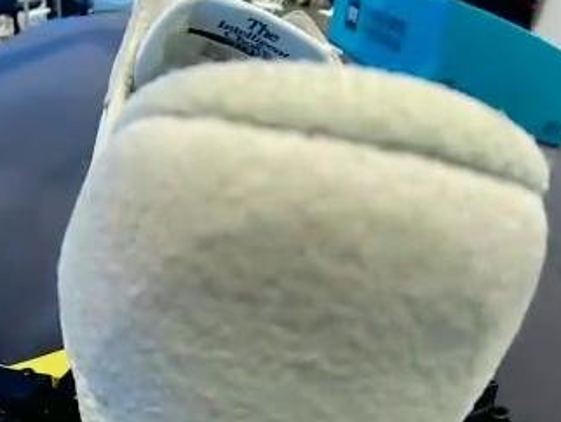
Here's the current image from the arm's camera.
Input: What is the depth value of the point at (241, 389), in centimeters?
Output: It's roughly 3.9cm from the lens.
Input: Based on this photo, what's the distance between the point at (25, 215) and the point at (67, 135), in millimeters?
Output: It comes to 98mm.
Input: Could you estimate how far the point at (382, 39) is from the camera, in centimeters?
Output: Maybe 45.6cm.
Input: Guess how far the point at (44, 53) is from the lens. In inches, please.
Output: It's about 16.7in away.
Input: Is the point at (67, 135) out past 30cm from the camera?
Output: no
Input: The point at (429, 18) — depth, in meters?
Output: Looks like 0.346m.
